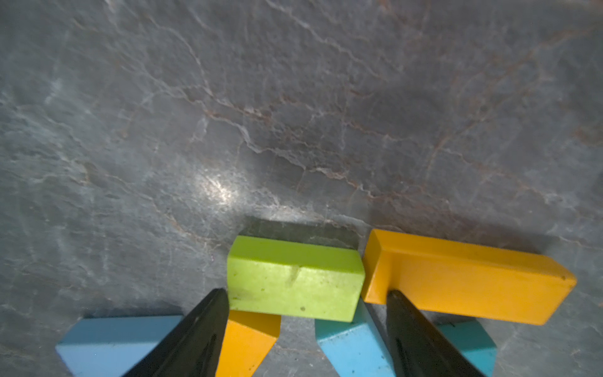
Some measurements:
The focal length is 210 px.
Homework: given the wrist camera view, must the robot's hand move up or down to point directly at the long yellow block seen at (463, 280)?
Up
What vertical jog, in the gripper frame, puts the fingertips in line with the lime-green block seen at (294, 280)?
0.4 in up
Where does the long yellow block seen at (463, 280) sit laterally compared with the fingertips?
2.7 in to the right
